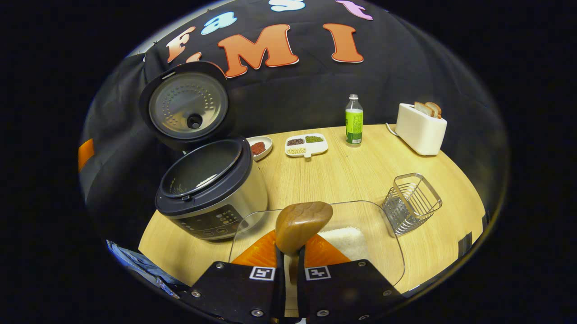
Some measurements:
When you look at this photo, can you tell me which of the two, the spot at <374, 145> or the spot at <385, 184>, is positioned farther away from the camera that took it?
The spot at <374, 145>
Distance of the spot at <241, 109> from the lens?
Around 66.8 cm
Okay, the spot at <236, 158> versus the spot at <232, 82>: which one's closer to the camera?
The spot at <236, 158>
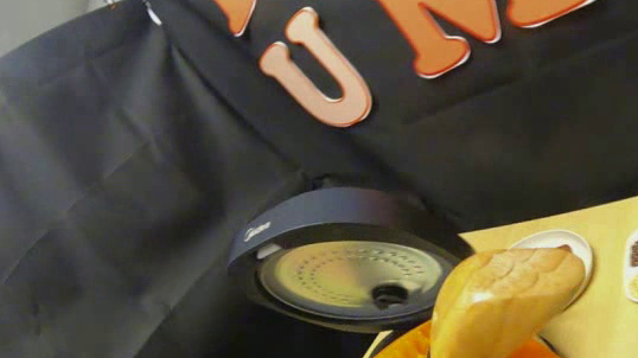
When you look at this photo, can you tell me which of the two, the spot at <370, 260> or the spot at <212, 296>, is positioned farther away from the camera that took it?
The spot at <212, 296>
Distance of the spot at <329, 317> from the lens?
Around 42.7 cm
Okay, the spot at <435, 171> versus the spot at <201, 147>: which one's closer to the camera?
The spot at <435, 171>
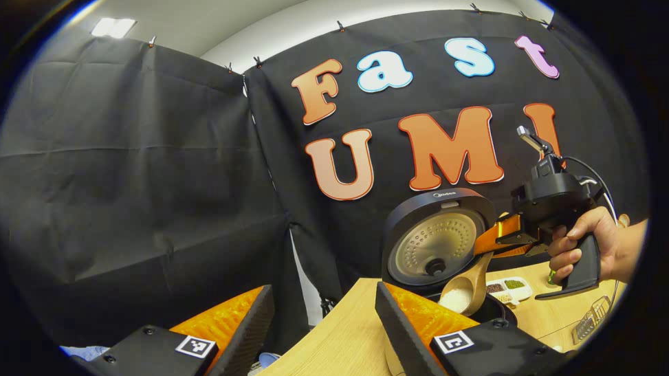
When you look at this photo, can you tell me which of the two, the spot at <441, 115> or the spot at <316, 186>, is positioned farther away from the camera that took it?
The spot at <316, 186>
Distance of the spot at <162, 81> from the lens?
Around 61.0 cm
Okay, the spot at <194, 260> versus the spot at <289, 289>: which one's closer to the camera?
The spot at <194, 260>
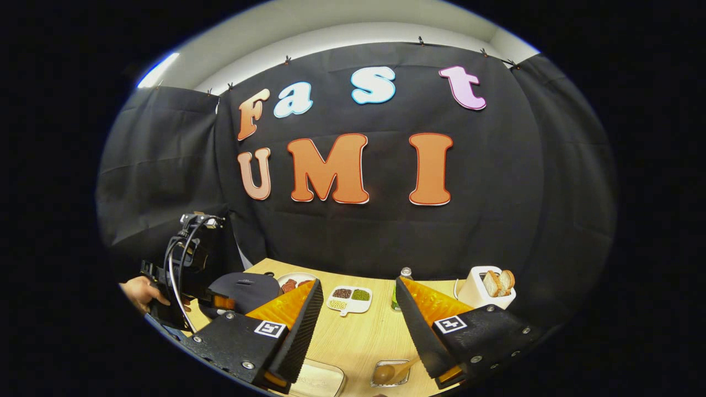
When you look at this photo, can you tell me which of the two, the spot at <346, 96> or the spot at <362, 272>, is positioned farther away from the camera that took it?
The spot at <362, 272>
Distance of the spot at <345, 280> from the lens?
Around 70.4 cm
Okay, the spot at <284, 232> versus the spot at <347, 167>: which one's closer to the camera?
The spot at <347, 167>
